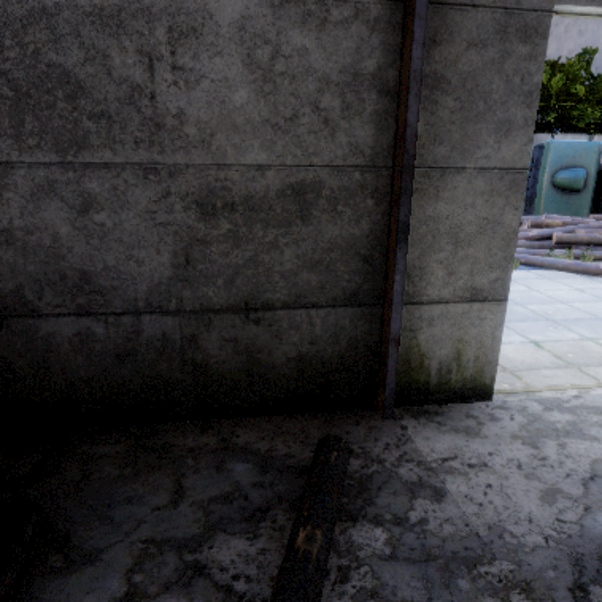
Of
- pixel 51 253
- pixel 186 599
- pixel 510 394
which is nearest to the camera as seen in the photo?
pixel 186 599

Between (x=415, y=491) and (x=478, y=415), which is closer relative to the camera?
(x=415, y=491)

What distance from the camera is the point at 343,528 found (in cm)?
368

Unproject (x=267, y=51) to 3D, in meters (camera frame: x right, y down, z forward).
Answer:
(-0.28, -2.06, 4.38)

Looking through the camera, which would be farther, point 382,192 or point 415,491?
point 382,192

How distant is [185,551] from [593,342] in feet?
23.4

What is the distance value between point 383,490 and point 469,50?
3903 mm

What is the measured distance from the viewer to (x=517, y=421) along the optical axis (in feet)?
17.3

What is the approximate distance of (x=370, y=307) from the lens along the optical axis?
5159 millimetres

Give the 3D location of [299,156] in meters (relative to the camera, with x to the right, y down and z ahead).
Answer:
(-0.01, -1.28, 4.65)

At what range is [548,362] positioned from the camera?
7.10 m

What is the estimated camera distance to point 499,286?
5.34m

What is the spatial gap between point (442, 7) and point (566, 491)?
4232mm

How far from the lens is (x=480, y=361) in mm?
5544

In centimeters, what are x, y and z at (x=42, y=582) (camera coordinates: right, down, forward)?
(-166, 181, 316)

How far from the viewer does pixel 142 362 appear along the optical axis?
16.1ft

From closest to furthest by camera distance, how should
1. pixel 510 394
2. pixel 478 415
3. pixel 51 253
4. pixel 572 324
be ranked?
pixel 51 253 → pixel 478 415 → pixel 510 394 → pixel 572 324

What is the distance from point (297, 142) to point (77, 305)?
98.1 inches

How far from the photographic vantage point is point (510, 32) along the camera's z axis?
467cm

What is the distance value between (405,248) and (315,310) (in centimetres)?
106

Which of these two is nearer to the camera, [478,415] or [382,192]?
[382,192]

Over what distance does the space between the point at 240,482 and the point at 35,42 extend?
386 cm

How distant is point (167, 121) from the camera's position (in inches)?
173
